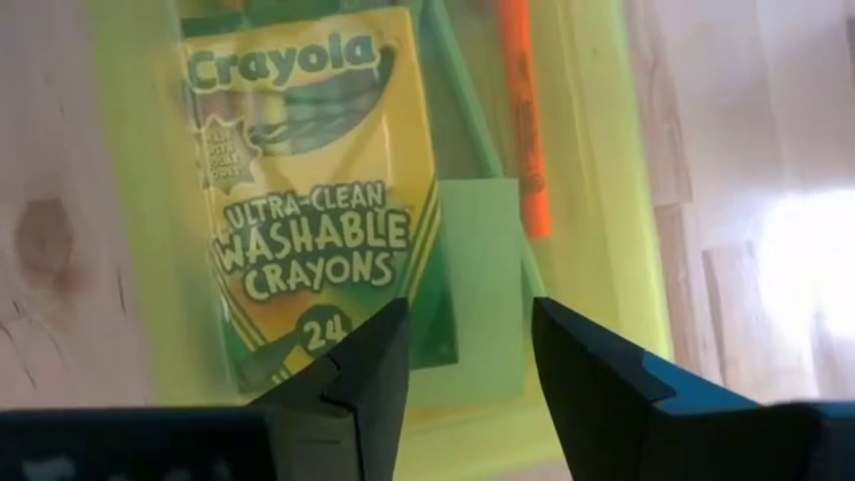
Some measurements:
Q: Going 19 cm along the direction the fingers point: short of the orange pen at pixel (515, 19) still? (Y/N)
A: N
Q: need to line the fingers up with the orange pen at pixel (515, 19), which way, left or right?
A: Aligning the TCP with the orange pen at pixel (515, 19) requires a shift to the right.
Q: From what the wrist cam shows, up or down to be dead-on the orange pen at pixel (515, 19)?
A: Going by the hand-eye camera, the hand must shift toward the orange pen at pixel (515, 19) up.
